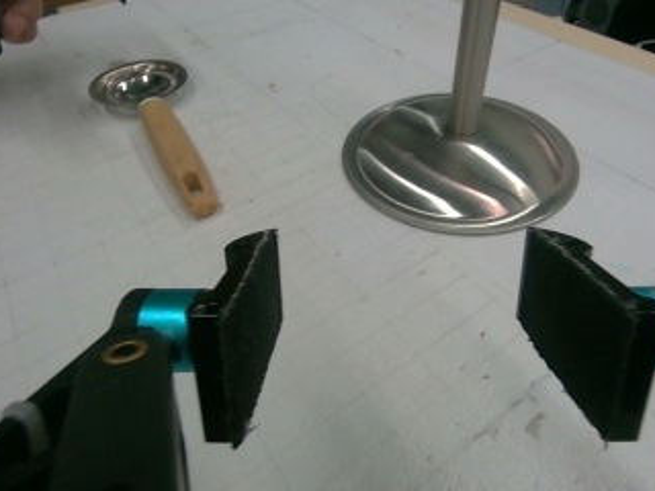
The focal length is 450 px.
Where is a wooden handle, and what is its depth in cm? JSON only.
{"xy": [179, 158], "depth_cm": 26.8}
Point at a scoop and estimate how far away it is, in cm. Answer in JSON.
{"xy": [132, 86], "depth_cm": 35.7}
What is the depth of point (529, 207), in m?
0.243
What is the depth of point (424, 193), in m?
0.253
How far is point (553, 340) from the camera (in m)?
0.093
